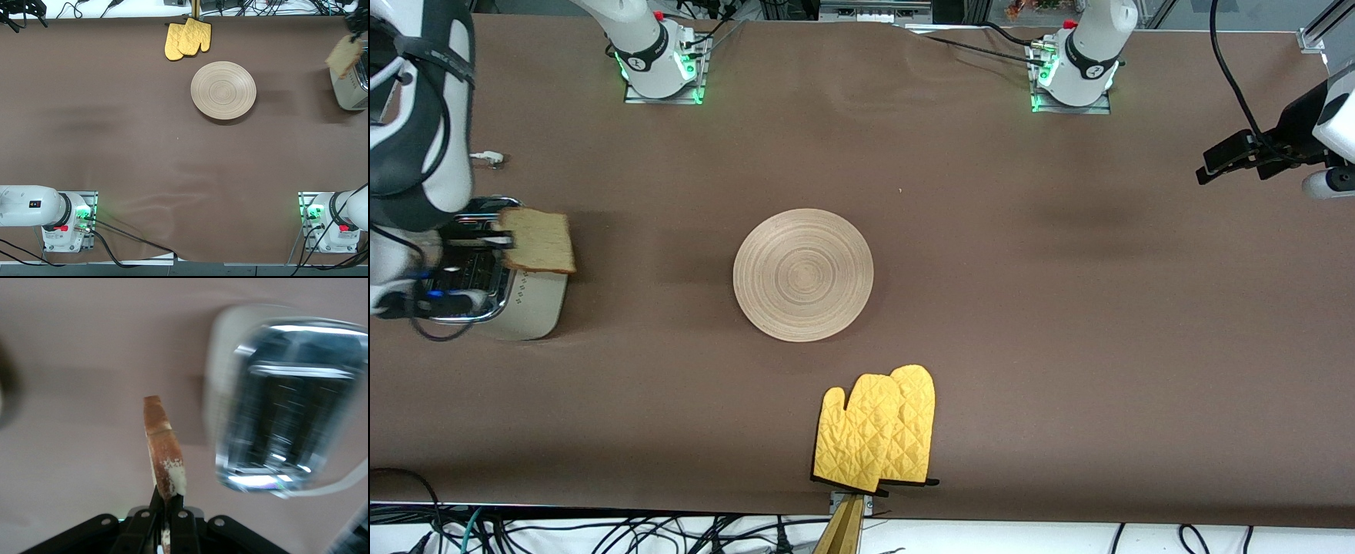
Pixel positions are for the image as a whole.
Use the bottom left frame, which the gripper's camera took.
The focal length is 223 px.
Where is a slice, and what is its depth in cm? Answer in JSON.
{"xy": [163, 453], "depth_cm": 14.0}
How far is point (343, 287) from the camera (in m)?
0.357
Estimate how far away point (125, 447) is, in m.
0.506
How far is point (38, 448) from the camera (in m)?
0.493
